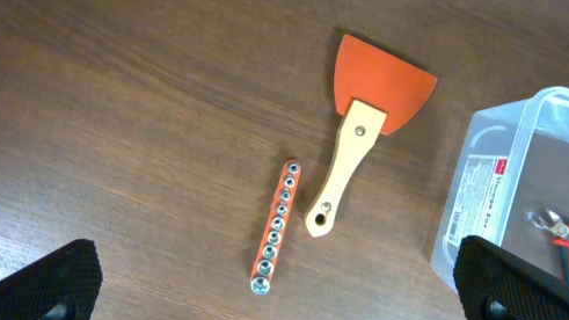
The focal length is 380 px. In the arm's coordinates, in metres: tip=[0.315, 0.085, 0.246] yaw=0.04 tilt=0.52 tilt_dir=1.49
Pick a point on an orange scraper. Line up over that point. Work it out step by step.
Orange scraper: pixel (384, 88)
Where the gripper would land: (261, 176)
Gap right in the image ≈ 0.114 m
Gap up in the image ≈ 0.082 m
Image right, in the arm's axes = (cos(yaw), sin(yaw)) = (cos(0.04), sin(0.04)) = (0.999, 0.040)
Image up, in the arm's axes = (-sin(yaw), cos(yaw)) = (-0.040, 0.999)
Move = gap right × image right + gap up × image up = 0.114 × (0.999, 0.040) + 0.082 × (-0.040, 0.999) = (0.111, 0.086) m
Target = tip + move = (0.315, 0.085) + (0.111, 0.086) = (0.426, 0.171) m
Distance to move = √(0.111² + 0.086²) = 0.140 m
Already lined up (within 0.02 m)? 0.140 ≥ 0.02, so no
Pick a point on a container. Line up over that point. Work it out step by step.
Container: pixel (555, 153)
Where the gripper would land: (261, 176)
Gap right in the image ≈ 0.295 m
Gap up in the image ≈ 0.022 m
Image right, in the arm's axes = (cos(yaw), sin(yaw)) = (cos(0.04), sin(0.04)) = (0.999, 0.040)
Image up, in the arm's axes = (-sin(yaw), cos(yaw)) = (-0.040, 0.999)
Move = gap right × image right + gap up × image up = 0.295 × (0.999, 0.040) + 0.022 × (-0.040, 0.999) = (0.294, 0.034) m
Target = tip + move = (0.315, 0.085) + (0.294, 0.034) = (0.609, 0.119) m
Distance to move = √(0.294² + 0.034²) = 0.296 m
Already lined up (within 0.02 m)? 0.296 ≥ 0.02, so no
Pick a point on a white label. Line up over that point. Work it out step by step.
White label: pixel (479, 203)
Where the gripper would land: (261, 176)
Gap right in the image ≈ 0.175 m
Gap up in the image ≈ -0.017 m
Image right, in the arm's axes = (cos(yaw), sin(yaw)) = (cos(0.04), sin(0.04)) = (0.999, 0.040)
Image up, in the arm's axes = (-sin(yaw), cos(yaw)) = (-0.040, 0.999)
Move = gap right × image right + gap up × image up = 0.175 × (0.999, 0.040) + (-0.017) × (-0.040, 0.999) = (0.176, -0.010) m
Target = tip + move = (0.315, 0.085) + (0.176, -0.010) = (0.491, 0.075) m
Distance to move = √(0.176² + (-0.010)²) = 0.176 m
Already lined up (within 0.02 m)? 0.176 ≥ 0.02, so no
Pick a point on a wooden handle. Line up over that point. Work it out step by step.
Wooden handle: pixel (363, 122)
Where the gripper would land: (261, 176)
Gap right in the image ≈ 0.093 m
Gap up in the image ≈ 0.051 m
Image right, in the arm's axes = (cos(yaw), sin(yaw)) = (cos(0.04), sin(0.04)) = (0.999, 0.040)
Image up, in the arm's axes = (-sin(yaw), cos(yaw)) = (-0.040, 0.999)
Move = gap right × image right + gap up × image up = 0.093 × (0.999, 0.040) + 0.051 × (-0.040, 0.999) = (0.091, 0.055) m
Target = tip + move = (0.315, 0.085) + (0.091, 0.055) = (0.406, 0.140) m
Distance to move = √(0.091² + 0.055²) = 0.106 m
Already lined up (within 0.02 m)? 0.106 ≥ 0.02, so no
